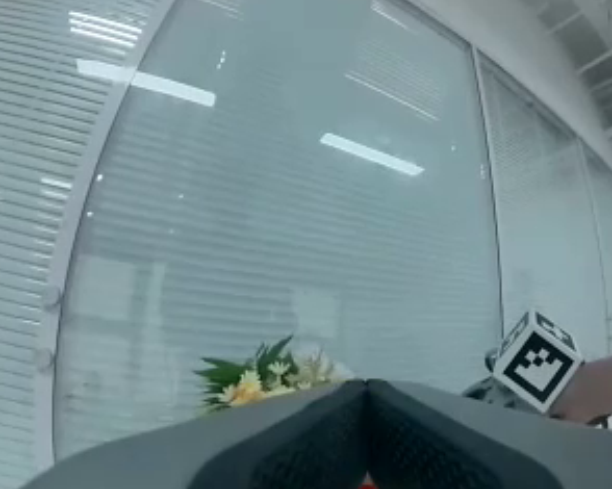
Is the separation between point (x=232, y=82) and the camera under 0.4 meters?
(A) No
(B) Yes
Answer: A
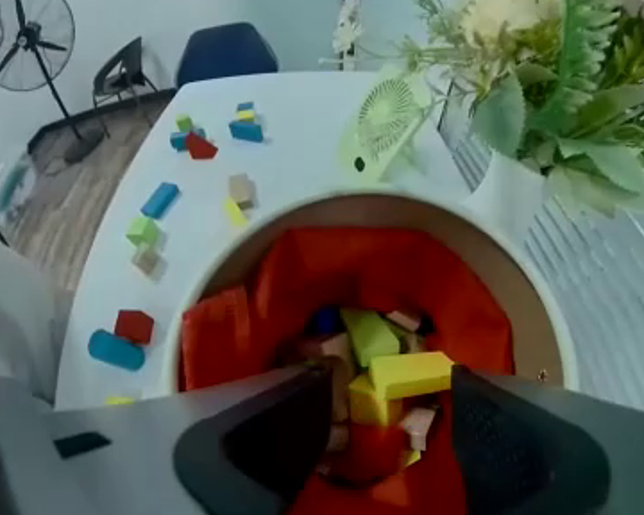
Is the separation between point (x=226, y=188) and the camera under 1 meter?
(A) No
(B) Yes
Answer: B
